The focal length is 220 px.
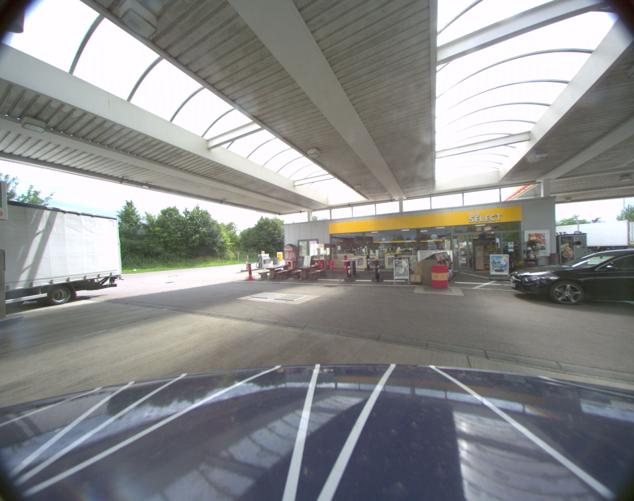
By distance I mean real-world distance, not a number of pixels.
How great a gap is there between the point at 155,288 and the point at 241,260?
71.6ft

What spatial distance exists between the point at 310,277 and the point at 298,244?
248 inches

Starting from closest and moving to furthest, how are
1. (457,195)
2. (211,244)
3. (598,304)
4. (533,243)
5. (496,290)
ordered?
(598,304)
(496,290)
(533,243)
(457,195)
(211,244)

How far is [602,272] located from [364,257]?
37.0 ft

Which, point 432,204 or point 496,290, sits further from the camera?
point 432,204

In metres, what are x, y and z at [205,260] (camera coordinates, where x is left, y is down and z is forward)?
(16.37, 1.09, 32.31)

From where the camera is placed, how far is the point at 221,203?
46.0 ft

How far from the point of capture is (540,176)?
1091 cm

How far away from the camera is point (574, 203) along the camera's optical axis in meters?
18.2

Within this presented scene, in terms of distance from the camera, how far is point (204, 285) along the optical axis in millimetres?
13938

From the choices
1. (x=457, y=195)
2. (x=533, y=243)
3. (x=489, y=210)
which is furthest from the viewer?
(x=457, y=195)

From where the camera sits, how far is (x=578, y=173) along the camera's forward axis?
10629 millimetres

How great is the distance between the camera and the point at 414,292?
8690mm

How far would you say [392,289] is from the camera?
9784 millimetres

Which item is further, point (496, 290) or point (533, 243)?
point (533, 243)

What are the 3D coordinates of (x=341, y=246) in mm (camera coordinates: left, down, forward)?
(-2104, -559, 20010)

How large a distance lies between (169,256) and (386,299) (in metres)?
29.3

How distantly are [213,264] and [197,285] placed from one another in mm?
18648

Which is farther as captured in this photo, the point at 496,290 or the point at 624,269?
the point at 496,290

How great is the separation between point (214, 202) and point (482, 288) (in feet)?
49.1

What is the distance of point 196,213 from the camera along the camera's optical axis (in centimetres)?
3143

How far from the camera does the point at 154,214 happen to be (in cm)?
2981

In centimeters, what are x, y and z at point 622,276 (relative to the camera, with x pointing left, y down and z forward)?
(-739, 57, 540)
